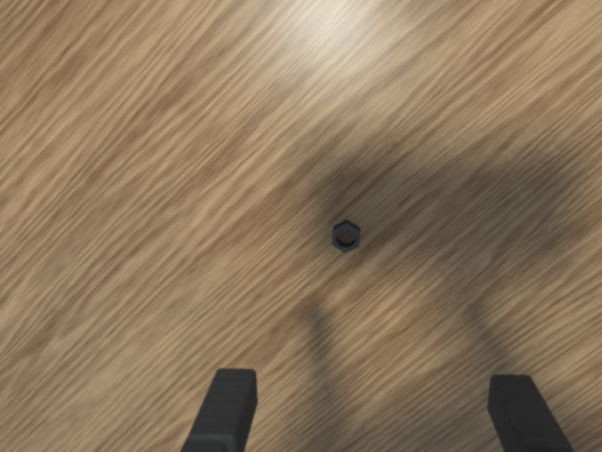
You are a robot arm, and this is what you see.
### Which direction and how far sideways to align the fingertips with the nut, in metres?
left 0.007

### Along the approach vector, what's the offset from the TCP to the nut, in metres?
0.118

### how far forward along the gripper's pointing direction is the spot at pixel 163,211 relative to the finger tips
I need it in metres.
0.124

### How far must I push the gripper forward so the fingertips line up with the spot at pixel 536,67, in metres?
0.122

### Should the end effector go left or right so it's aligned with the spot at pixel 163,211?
left

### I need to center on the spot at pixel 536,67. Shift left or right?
right

